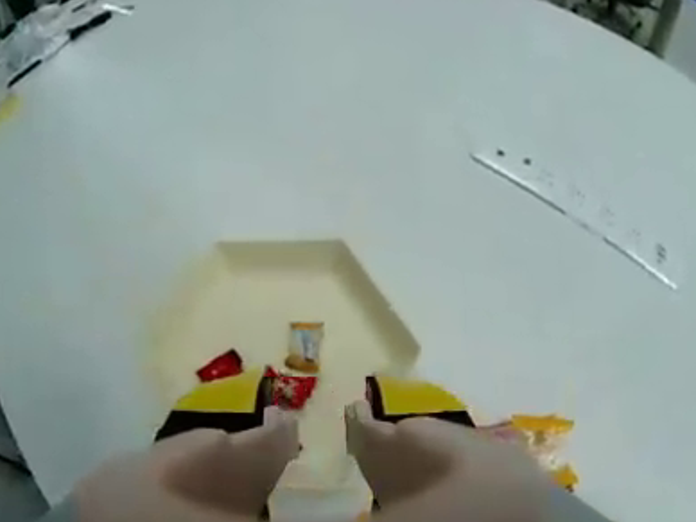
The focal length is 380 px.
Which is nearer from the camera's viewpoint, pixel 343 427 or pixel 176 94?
pixel 343 427

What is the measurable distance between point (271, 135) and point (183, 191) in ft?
0.40

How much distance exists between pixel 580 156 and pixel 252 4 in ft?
2.23

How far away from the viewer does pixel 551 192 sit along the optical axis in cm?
37.0

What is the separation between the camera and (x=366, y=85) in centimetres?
46.9

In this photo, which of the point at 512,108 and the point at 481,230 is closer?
the point at 481,230

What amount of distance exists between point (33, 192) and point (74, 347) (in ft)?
0.90

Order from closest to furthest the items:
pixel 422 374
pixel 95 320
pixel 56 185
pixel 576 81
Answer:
1. pixel 422 374
2. pixel 95 320
3. pixel 56 185
4. pixel 576 81

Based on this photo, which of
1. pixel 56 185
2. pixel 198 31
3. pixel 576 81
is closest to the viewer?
pixel 56 185

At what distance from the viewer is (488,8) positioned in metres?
0.60

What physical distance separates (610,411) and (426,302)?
0.20 m

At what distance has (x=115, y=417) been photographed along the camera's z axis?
0.875 ft

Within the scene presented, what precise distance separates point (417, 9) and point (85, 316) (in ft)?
2.36

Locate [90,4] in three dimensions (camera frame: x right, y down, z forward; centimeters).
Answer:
(-83.5, -81.5, 81.3)

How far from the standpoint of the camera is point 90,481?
0.05 metres

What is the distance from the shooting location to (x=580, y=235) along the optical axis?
1.122 ft

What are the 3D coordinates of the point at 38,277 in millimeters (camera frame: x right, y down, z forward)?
(-354, 32, 333)

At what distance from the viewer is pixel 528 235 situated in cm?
34.6

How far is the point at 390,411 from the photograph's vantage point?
9.2 centimetres

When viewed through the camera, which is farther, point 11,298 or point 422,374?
point 11,298

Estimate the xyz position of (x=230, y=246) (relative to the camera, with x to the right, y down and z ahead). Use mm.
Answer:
(-100, -11, 315)

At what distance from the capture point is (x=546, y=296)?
1.030 ft

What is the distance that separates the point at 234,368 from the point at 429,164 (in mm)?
282
